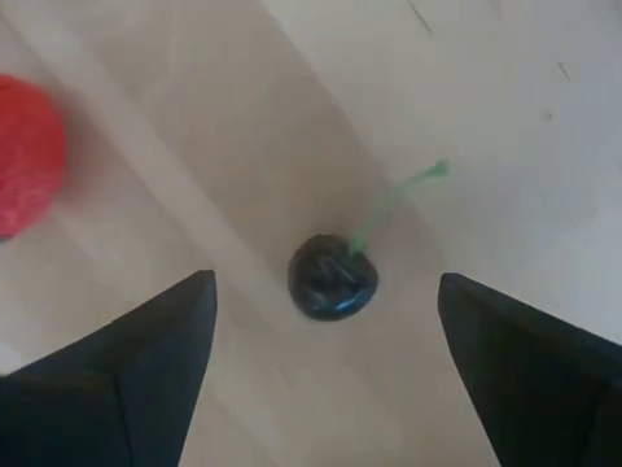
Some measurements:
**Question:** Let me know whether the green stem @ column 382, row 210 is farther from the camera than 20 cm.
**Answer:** No.

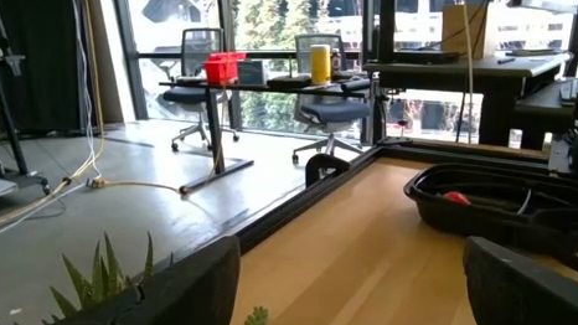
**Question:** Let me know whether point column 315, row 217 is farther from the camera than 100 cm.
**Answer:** No.

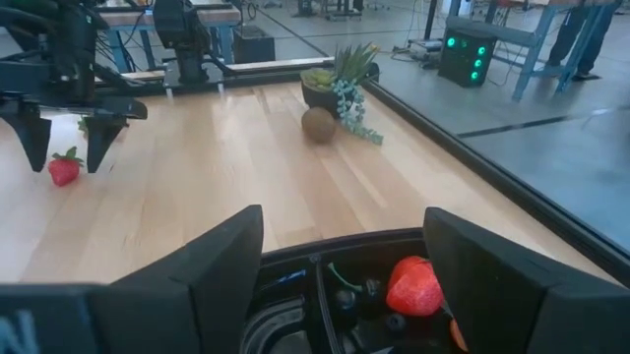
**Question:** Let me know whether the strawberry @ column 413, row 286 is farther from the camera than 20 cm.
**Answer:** Yes.

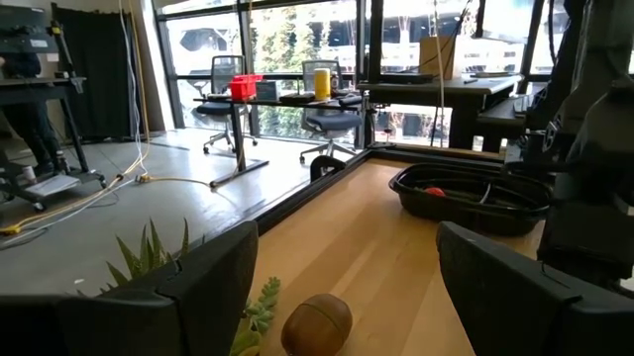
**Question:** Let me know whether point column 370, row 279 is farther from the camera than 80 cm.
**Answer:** No.

